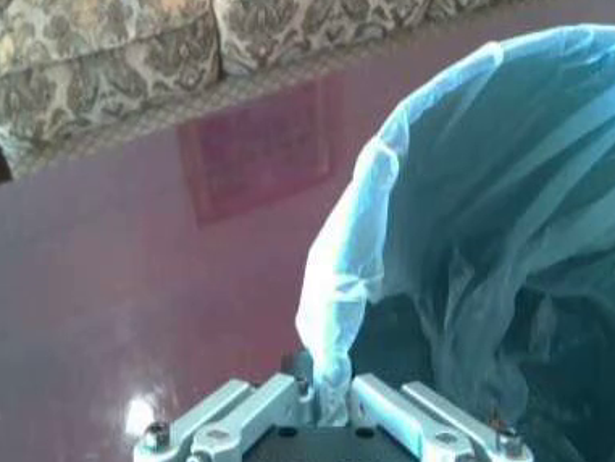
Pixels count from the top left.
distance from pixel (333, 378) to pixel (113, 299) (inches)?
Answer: 21.2
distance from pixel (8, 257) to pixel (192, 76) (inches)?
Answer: 23.6
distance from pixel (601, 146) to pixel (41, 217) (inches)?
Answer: 28.1
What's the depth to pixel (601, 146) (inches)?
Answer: 10.1
